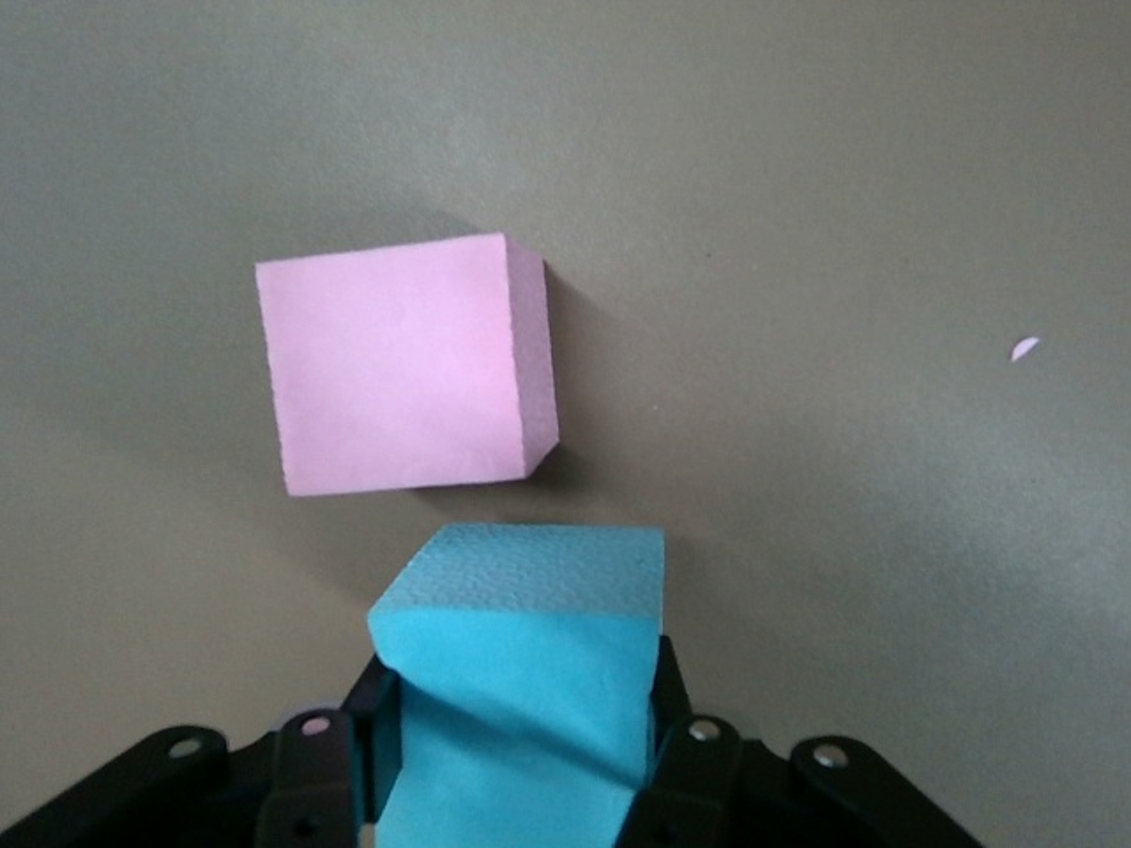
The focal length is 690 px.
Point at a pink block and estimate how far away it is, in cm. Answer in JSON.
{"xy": [403, 386], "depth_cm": 16.8}
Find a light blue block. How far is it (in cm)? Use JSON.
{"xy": [522, 681], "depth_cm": 13.2}
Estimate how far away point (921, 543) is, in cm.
21.9
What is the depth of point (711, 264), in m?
0.213
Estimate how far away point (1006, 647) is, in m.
0.221
